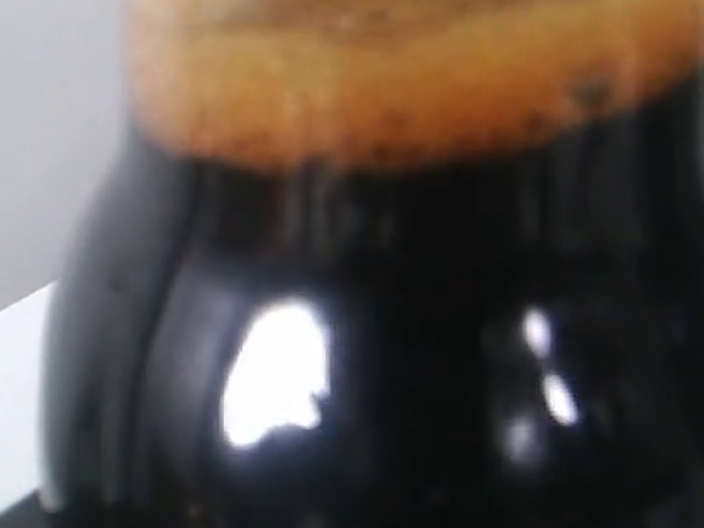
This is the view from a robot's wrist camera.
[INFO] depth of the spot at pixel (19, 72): 61 cm
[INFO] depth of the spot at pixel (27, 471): 45 cm
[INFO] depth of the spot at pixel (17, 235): 64 cm
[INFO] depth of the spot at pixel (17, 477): 45 cm
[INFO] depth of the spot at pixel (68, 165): 65 cm
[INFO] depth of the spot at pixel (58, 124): 63 cm
